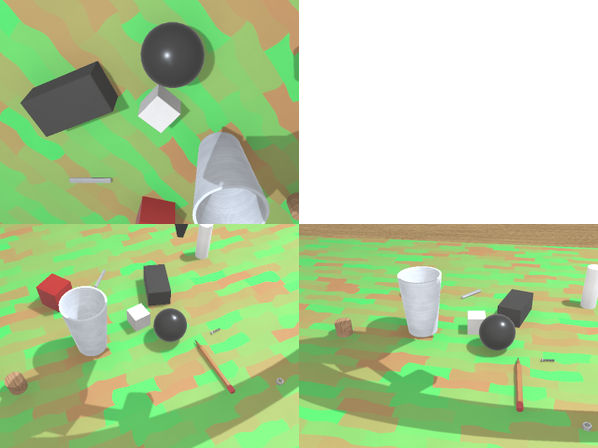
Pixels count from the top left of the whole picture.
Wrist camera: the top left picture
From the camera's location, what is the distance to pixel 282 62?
32.6cm

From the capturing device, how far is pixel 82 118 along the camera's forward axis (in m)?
0.334

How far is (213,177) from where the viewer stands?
29.7 cm

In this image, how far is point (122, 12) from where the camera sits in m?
0.317

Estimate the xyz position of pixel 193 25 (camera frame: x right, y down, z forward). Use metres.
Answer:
(0.042, -0.080, 0.317)

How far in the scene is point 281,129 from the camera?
363 mm

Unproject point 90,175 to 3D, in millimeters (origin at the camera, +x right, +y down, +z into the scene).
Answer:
(-72, 79, 414)

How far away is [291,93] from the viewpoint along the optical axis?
341mm

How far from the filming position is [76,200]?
0.437 m

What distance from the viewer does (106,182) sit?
1.346 ft
